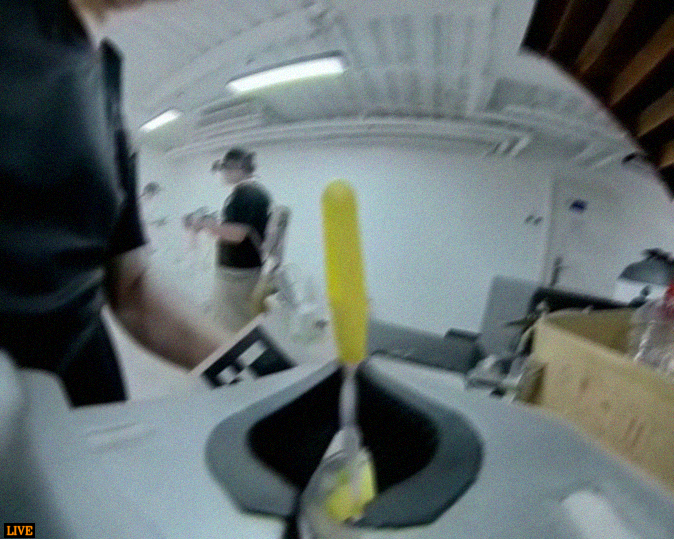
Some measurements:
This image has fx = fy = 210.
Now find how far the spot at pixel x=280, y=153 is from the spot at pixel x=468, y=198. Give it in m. 2.67 meters.
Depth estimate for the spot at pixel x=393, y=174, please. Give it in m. 2.37 meters.
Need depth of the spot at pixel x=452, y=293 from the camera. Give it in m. 2.22 meters.
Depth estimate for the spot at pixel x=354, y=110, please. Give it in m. 2.30 meters.
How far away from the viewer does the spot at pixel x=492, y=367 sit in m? 0.46 meters.
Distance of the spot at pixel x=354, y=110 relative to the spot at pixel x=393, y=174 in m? 0.98 meters.
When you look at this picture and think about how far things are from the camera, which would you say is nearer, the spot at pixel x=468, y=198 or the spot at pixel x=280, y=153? The spot at pixel x=468, y=198.
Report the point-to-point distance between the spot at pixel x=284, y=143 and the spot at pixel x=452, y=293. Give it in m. 3.01 meters.
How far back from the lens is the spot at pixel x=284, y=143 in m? 2.82 meters.
